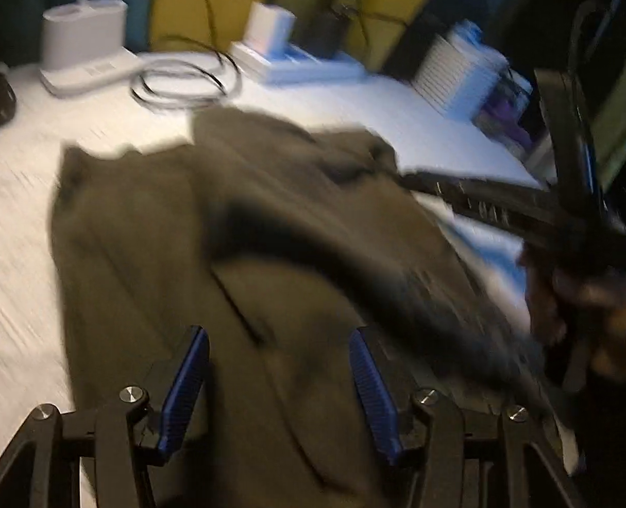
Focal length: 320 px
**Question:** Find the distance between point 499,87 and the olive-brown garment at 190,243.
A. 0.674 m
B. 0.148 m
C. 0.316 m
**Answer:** A

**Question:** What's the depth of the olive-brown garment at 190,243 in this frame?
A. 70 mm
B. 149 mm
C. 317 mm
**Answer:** B

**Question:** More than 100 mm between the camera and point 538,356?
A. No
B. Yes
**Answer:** B

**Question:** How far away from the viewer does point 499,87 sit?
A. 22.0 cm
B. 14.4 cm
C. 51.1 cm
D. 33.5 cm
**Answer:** C

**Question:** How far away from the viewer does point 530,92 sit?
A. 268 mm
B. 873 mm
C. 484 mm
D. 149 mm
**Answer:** C

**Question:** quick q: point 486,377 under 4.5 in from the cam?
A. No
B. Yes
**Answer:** A

